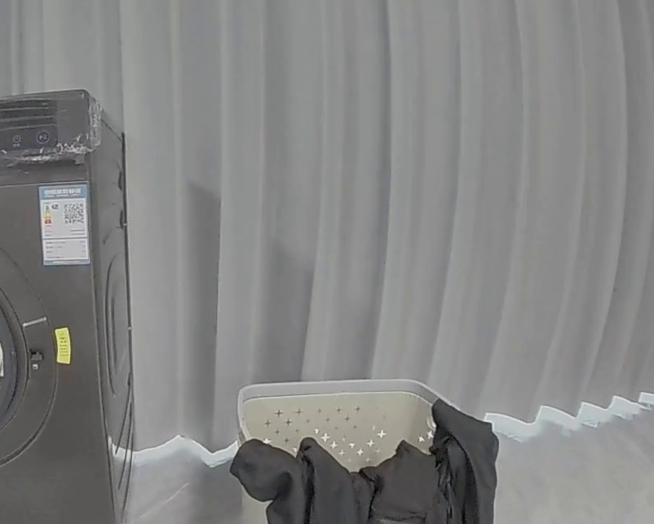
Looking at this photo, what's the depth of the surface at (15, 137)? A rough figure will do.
It's 45 centimeters away.
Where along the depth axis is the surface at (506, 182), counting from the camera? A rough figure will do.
I'd estimate 122 centimeters.
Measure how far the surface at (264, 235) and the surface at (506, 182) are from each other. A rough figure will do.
They're about 69 centimeters apart.
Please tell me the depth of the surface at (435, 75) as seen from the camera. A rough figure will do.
Depth: 112 centimeters.
